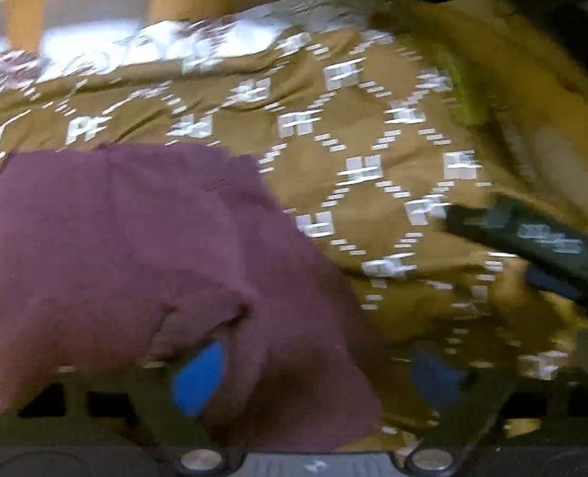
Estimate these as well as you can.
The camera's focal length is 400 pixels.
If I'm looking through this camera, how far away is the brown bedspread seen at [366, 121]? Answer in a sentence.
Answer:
The brown bedspread seen at [366, 121] sits about 0.350 m away.
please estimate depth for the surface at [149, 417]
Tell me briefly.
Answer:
Depth: 0.072 m.
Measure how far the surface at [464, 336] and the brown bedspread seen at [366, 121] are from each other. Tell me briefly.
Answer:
Around 0.209 m, point to point.
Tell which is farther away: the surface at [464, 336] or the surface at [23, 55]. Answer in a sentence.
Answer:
I think the surface at [23, 55].
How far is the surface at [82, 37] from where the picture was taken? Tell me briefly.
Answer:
0.413 m.
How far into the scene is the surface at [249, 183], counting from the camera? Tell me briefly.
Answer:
About 0.303 m.
